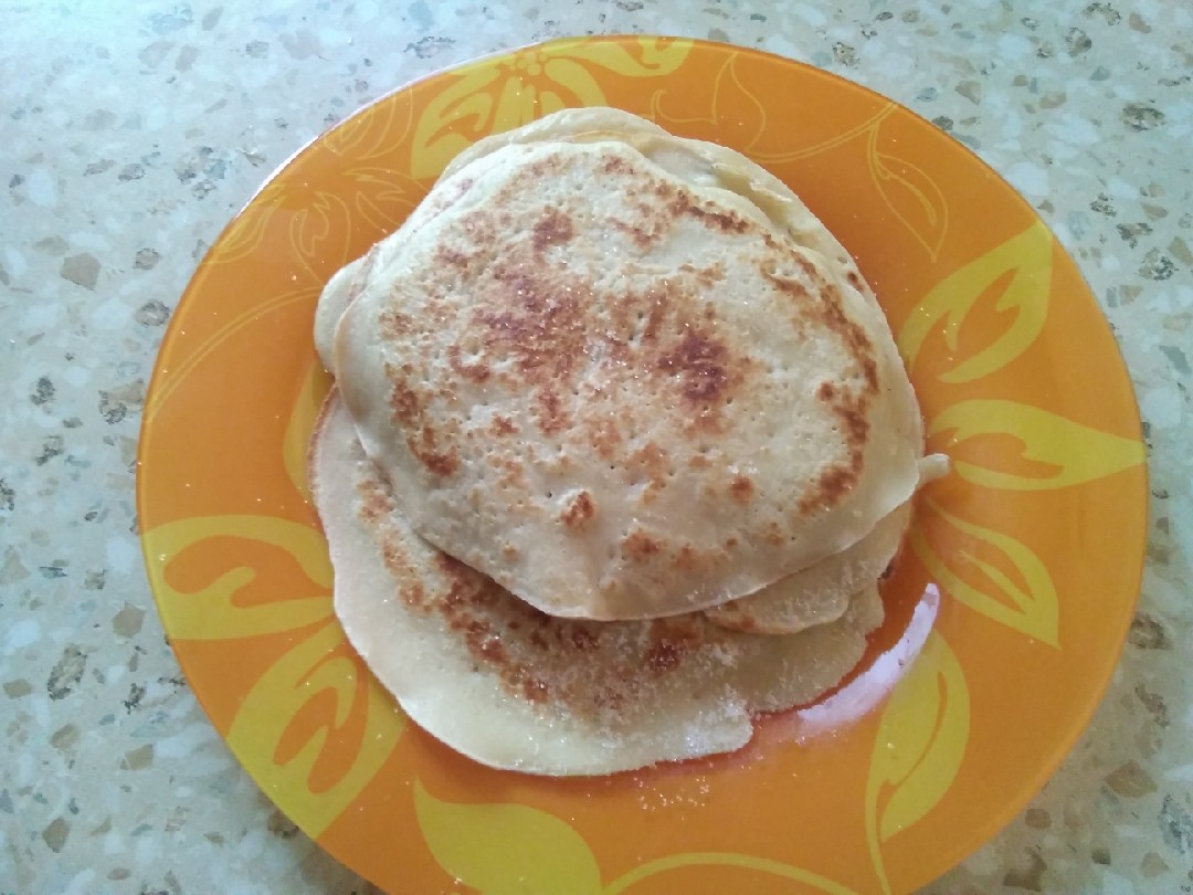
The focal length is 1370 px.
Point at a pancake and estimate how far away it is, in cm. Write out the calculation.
Pixel: (625, 377)
Edge pixels: (334, 292), (916, 459)
Span in the image = sqrt((916 - 334)**2 + (459 - 292)**2) = 605 px
True span ~ 15.0 cm
Depth = focal length * true span / span in the image = 1370 * 15.0 / 605 = 34.0 cm
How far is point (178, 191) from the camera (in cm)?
42.8
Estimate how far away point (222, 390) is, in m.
0.354
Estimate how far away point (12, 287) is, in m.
0.412
